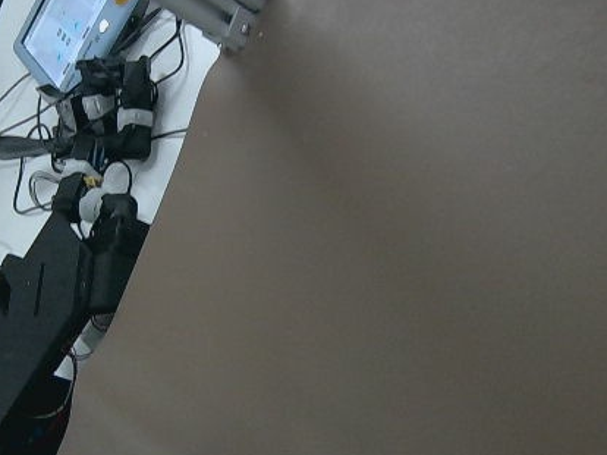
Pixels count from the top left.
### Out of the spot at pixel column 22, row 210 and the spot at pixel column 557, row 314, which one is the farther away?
the spot at pixel column 22, row 210

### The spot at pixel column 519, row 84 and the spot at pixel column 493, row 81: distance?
1.5 centimetres

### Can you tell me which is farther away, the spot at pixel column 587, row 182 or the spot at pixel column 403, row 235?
the spot at pixel column 403, row 235

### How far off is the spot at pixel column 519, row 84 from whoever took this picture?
37.5 centimetres

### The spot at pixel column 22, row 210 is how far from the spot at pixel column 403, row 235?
59.3 centimetres

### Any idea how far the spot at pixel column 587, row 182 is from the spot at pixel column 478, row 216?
5.6 centimetres

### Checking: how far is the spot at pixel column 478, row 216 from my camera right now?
37.3 centimetres

